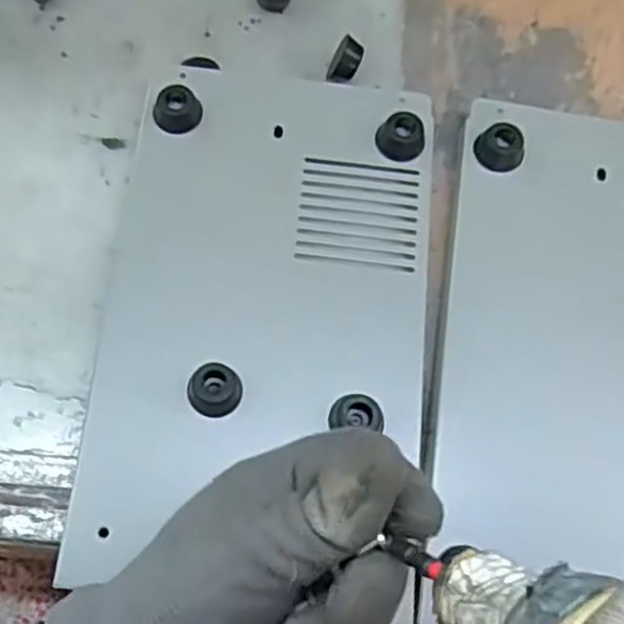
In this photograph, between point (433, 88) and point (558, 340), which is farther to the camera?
point (433, 88)

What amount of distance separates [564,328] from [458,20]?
199 mm

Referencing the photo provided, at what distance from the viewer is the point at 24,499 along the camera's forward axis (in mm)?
343

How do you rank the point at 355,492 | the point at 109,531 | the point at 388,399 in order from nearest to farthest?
1. the point at 355,492
2. the point at 109,531
3. the point at 388,399

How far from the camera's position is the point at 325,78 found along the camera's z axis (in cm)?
43.4

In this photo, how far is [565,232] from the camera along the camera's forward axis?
0.409m

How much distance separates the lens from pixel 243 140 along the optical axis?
407 mm

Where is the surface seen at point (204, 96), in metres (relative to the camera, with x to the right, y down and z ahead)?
(-0.058, -0.116, 0.413)

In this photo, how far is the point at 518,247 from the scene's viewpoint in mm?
403

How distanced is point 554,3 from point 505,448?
0.913 feet

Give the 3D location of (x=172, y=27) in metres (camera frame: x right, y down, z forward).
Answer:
(-0.081, -0.165, 0.445)

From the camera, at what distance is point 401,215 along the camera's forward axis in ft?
1.319

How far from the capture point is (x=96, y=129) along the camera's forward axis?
0.420 m

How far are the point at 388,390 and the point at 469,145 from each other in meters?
0.143

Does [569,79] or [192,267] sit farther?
[569,79]

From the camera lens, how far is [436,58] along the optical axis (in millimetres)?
455

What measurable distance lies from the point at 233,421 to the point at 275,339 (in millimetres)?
46

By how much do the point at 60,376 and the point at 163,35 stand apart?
209 millimetres

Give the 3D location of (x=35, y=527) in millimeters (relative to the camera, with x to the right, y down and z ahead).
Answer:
(-127, 99, 339)

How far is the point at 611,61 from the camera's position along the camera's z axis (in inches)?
18.44

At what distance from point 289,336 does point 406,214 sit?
9.0cm

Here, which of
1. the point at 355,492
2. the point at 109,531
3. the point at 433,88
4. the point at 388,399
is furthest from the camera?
the point at 433,88

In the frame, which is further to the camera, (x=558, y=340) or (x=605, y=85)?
(x=605, y=85)
